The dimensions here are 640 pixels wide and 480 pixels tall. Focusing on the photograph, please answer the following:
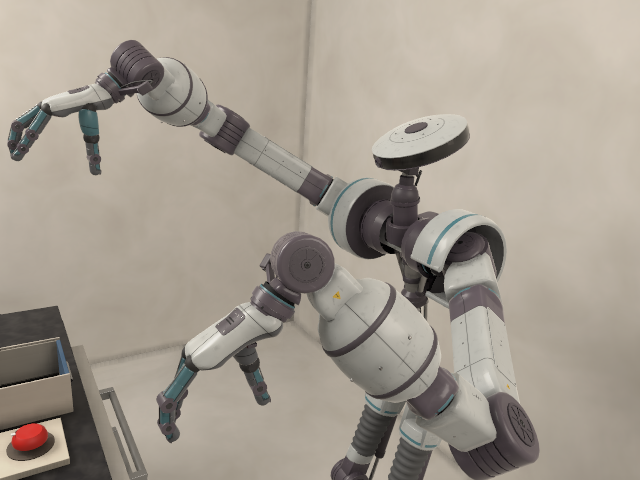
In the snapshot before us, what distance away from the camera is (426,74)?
2.446 m

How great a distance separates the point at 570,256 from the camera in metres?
1.926

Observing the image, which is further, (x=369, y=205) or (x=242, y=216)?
(x=242, y=216)

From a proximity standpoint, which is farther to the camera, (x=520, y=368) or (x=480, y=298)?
(x=520, y=368)

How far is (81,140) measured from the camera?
2.774 meters

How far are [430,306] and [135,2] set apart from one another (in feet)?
7.033

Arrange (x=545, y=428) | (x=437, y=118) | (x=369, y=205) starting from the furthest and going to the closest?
(x=545, y=428) → (x=369, y=205) → (x=437, y=118)

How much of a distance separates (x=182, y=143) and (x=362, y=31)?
118.3cm

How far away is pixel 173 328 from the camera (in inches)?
133.31

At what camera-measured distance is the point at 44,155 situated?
270.5cm

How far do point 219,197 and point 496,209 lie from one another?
174.1 cm

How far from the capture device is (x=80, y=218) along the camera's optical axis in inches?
113.73

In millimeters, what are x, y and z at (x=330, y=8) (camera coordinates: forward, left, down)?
(3043, -60, -1330)

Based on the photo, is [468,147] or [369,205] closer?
[369,205]

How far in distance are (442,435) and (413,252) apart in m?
0.520

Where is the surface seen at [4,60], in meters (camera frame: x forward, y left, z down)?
(2.497, 1.487, -0.846)

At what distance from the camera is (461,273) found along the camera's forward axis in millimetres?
1162

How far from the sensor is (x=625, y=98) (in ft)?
5.577

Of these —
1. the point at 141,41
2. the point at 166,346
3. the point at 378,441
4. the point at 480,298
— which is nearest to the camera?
the point at 480,298

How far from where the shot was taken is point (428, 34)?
2408 millimetres

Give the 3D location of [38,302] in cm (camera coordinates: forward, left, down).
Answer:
(290.7, 154.5, 34.3)

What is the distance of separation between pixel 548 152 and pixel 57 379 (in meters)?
1.774

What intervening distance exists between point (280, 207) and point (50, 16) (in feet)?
5.458
